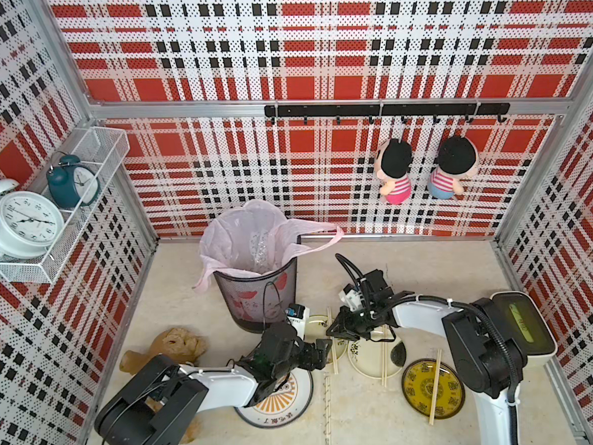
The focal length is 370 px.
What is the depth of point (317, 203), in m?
1.200
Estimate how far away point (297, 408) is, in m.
0.866
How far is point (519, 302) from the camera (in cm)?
99.3
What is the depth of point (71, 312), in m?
0.870
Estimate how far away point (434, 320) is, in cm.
65.2
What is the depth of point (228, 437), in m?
0.840
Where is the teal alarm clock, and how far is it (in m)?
(83, 186), 0.762 m
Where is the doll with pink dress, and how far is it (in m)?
(396, 189), 1.005 m
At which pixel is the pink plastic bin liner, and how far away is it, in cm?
(246, 238), 96.7 cm
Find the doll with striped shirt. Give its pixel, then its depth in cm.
(444, 184), 100.7 cm
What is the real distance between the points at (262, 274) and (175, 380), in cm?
32.5
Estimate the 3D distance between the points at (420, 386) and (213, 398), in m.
0.554
